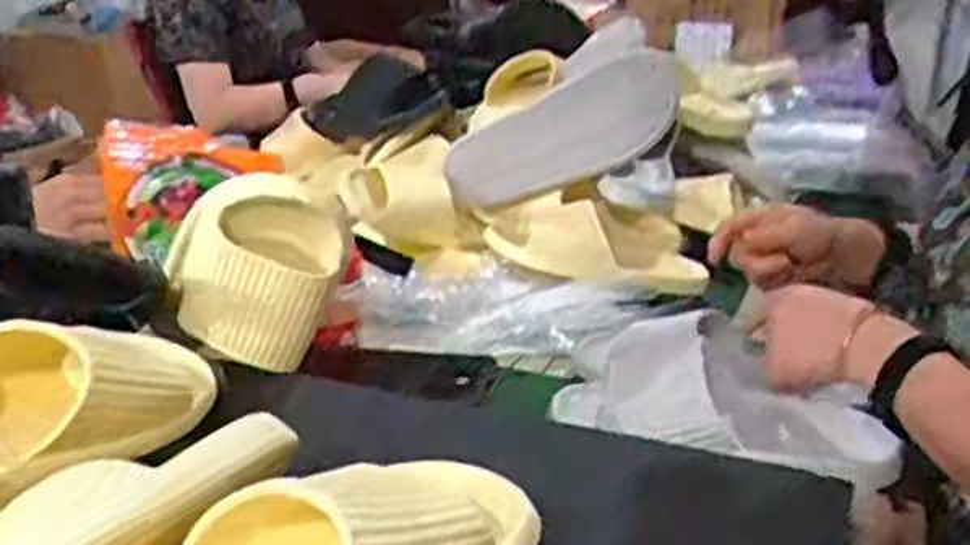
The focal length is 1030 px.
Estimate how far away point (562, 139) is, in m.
1.247
